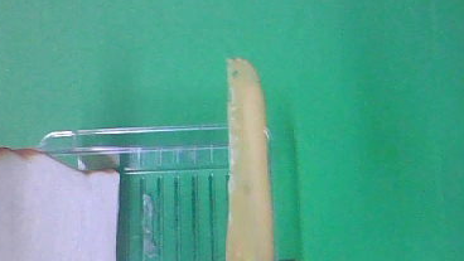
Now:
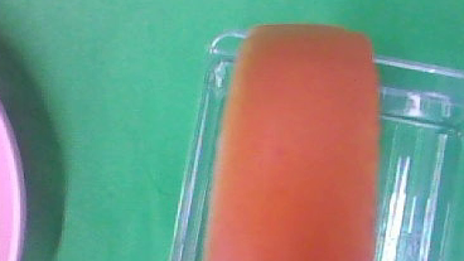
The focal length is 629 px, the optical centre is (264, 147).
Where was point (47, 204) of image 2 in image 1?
out of view
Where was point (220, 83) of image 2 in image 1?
hidden
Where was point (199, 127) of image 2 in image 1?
hidden
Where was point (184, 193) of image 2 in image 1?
out of view
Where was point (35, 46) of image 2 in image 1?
out of view
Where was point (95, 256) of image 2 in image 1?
out of view
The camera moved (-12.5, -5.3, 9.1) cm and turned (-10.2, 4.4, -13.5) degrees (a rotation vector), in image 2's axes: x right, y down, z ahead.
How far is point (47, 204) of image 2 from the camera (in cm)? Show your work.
Match in image 1: out of view, so can't triangulate
Depth by eye ≈ 28.9 cm
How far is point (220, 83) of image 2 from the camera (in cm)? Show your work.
Match in image 1: hidden, so can't triangulate
Depth by eye ≈ 29.3 cm
